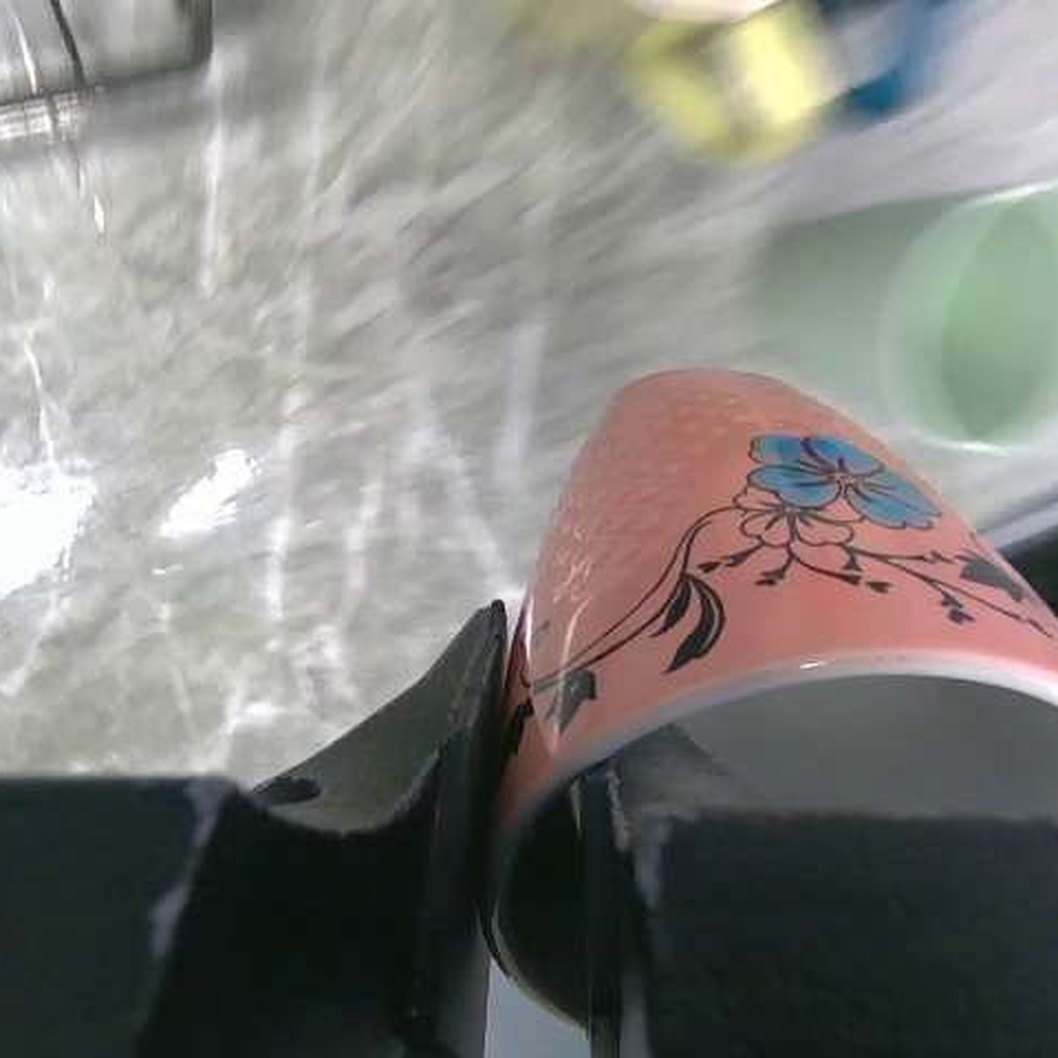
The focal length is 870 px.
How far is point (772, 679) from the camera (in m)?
0.080
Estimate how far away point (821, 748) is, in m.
0.143
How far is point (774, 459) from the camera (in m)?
0.119
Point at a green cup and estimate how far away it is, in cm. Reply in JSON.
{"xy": [957, 314], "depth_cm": 30.4}
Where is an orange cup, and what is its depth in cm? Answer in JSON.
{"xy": [752, 583], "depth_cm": 9.3}
